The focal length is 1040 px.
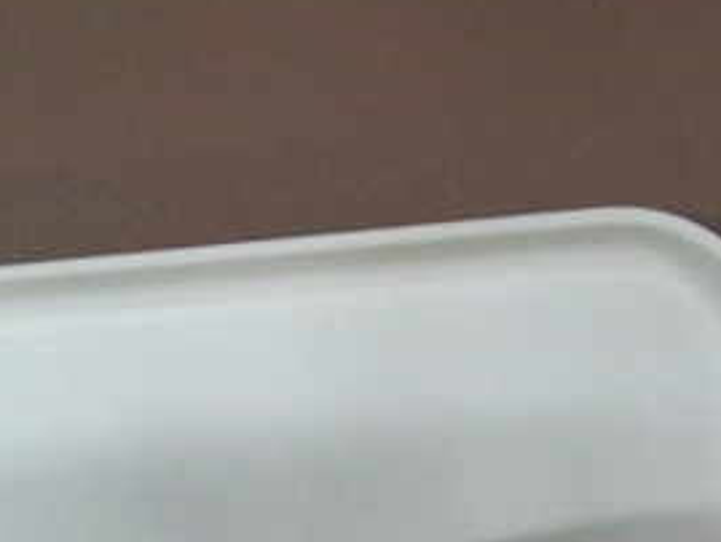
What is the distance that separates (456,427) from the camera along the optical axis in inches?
8.15

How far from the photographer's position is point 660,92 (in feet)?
0.676

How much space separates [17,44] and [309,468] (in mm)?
115

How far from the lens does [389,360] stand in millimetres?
213

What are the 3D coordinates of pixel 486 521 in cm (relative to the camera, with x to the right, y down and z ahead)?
(2.5, 5.0, 20.3)

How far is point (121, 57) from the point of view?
0.797ft

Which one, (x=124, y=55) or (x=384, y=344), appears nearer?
(x=384, y=344)

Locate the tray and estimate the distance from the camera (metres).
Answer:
[711,366], 0.192 metres

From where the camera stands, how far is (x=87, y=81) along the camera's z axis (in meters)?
0.245

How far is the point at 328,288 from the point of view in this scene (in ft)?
0.719

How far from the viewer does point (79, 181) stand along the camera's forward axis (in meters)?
0.243

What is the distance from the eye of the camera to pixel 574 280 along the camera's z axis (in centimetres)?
20.3

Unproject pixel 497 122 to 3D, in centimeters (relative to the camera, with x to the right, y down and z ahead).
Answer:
(2.8, -3.0, 21.6)

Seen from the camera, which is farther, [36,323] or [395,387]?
[36,323]

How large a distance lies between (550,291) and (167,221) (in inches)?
3.34

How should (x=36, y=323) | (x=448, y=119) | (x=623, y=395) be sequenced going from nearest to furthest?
(x=623, y=395)
(x=448, y=119)
(x=36, y=323)

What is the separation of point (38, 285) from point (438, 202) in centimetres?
8.9

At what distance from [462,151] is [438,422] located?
0.056 meters
